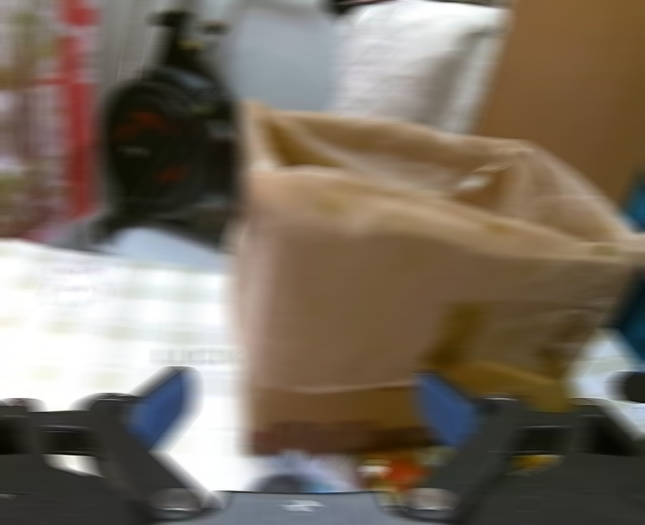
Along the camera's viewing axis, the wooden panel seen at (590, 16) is 489 mm out.
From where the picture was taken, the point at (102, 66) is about 1268 mm away.
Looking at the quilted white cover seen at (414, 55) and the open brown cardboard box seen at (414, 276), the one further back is the quilted white cover.
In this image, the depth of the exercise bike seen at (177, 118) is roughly 1146 mm.
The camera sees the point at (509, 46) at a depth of 565 mm.
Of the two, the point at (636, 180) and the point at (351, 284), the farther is the point at (636, 180).
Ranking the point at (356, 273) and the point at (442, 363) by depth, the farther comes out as the point at (442, 363).
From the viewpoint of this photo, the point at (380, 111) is 798 mm away.
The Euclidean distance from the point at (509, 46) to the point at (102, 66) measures 1340 mm.
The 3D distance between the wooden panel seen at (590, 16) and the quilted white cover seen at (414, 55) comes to 350 mm.
